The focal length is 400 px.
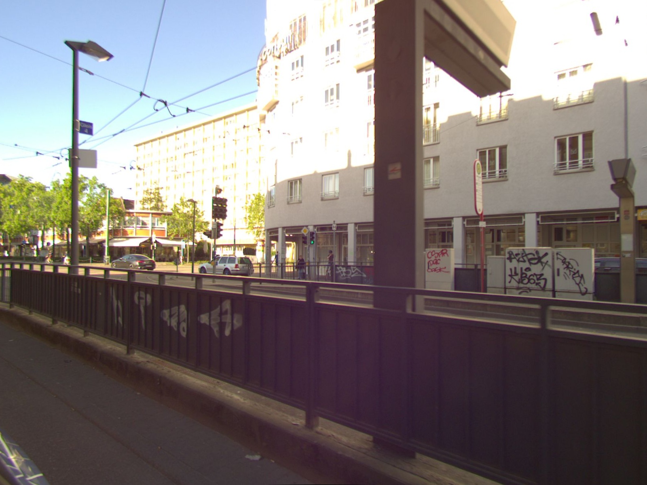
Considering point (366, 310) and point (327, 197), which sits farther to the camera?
point (327, 197)

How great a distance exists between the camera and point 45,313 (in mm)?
6636

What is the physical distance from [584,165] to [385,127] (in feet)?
71.5

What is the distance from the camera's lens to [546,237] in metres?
19.9

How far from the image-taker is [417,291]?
12.9 m

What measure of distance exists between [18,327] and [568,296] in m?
12.0

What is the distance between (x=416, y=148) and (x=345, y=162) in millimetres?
22711

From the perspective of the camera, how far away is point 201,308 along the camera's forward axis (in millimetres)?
11849

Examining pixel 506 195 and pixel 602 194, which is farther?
pixel 506 195

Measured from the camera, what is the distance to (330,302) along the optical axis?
515 inches

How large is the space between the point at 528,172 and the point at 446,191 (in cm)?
380

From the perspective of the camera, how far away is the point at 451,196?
20.1m

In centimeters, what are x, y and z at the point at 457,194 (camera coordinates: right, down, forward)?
(661, -229, 1999)

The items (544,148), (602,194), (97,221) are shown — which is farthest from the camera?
(97,221)

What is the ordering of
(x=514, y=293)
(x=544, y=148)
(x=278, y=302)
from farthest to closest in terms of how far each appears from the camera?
(x=544, y=148), (x=278, y=302), (x=514, y=293)

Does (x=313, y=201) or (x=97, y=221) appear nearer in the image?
(x=313, y=201)

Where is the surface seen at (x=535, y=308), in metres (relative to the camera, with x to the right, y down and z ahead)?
(5.07, 1.52, 9.66)

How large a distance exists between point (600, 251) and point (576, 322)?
40.8ft

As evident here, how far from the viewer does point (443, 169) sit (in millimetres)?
20458

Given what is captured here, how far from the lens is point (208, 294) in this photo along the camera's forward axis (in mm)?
16376

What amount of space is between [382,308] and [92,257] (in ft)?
256

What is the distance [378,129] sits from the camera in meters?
2.46

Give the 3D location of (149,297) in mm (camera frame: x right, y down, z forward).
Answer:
(-6416, 1977, 14872)
